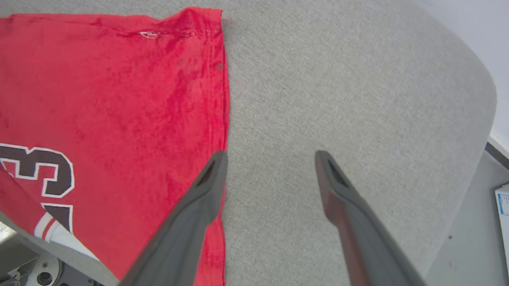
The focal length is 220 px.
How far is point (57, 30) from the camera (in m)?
0.216
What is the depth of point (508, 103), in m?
0.519
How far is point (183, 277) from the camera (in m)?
0.063
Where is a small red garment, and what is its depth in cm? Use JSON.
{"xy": [104, 84], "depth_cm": 22.0}
